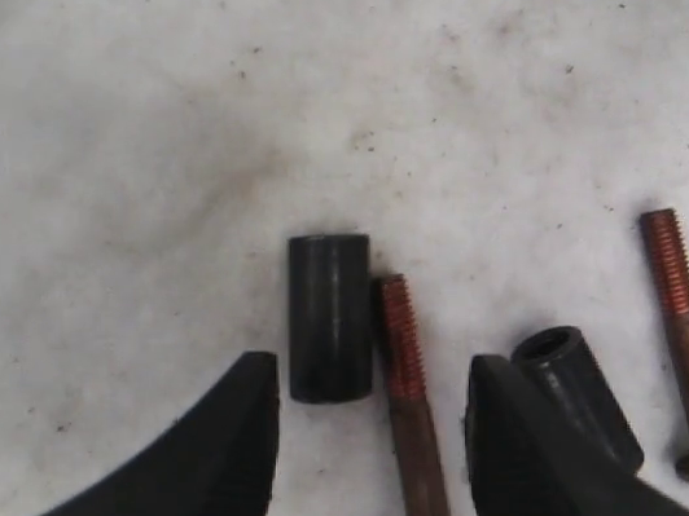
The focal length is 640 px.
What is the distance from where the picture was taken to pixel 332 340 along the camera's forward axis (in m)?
0.13

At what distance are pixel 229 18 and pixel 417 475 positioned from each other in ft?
0.35

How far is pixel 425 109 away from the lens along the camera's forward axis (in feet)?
0.50

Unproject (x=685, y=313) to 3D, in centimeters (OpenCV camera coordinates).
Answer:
(8.5, 1.4, 15.9)

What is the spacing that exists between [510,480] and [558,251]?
81 mm

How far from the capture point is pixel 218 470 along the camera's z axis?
80 millimetres

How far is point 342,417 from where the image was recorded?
0.479 feet

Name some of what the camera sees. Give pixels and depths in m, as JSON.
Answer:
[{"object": "black sleeve", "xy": [328, 317], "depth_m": 0.130}, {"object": "rust-coloured bolt", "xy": [406, 401], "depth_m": 0.141}]

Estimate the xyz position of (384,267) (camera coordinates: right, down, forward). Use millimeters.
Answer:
(9, 2, 148)

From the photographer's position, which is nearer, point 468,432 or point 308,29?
point 468,432

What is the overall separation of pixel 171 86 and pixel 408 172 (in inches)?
2.22

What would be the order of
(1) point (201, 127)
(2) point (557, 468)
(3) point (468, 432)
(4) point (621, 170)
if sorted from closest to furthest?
(2) point (557, 468) < (3) point (468, 432) < (1) point (201, 127) < (4) point (621, 170)

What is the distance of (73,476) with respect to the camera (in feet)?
0.43

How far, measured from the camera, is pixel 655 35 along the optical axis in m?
0.17

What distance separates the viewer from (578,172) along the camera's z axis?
162 mm

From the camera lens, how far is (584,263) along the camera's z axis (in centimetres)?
16.2

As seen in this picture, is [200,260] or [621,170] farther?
[621,170]

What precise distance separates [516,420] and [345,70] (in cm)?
8.9
